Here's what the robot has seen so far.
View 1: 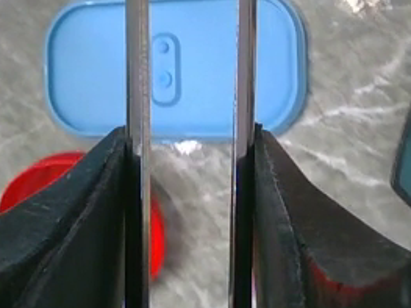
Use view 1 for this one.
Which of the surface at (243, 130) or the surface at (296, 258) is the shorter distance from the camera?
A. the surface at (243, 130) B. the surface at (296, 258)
B
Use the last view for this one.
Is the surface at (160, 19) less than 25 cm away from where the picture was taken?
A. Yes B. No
B
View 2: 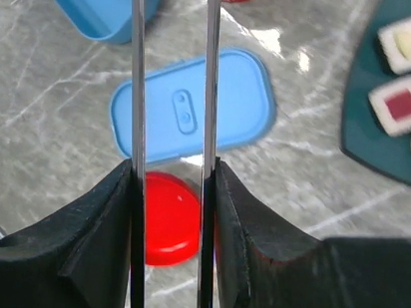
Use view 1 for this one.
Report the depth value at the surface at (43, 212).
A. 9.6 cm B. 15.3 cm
A
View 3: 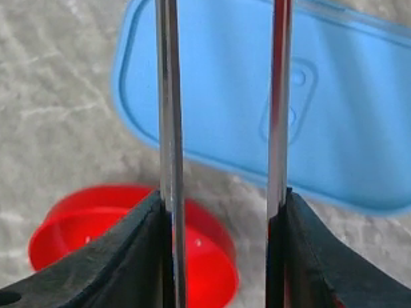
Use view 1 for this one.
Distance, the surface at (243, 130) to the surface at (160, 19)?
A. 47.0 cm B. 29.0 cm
B
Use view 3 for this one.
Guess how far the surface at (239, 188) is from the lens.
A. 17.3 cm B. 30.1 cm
B
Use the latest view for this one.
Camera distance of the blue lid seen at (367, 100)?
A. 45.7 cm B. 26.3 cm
B
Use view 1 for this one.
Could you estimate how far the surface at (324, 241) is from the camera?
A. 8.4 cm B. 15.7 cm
A
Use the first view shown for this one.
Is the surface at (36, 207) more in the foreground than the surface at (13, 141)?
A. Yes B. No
A
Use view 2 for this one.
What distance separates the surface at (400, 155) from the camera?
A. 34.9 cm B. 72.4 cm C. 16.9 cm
A
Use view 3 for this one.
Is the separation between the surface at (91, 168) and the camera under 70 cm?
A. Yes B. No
A
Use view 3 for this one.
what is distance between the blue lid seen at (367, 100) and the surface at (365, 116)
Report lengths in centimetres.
0.9 cm
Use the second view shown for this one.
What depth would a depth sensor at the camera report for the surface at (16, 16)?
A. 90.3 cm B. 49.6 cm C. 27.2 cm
B
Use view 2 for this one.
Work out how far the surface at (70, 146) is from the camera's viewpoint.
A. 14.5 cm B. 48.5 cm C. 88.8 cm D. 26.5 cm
B
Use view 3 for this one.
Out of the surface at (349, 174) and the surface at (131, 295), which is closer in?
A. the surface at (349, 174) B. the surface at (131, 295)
B
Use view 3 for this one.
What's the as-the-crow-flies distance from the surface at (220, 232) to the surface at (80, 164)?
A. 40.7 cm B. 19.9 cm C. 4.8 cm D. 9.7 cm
D
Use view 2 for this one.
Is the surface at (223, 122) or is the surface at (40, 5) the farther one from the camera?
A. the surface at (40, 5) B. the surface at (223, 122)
A
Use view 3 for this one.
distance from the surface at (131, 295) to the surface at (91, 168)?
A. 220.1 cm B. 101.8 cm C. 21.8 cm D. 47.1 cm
C
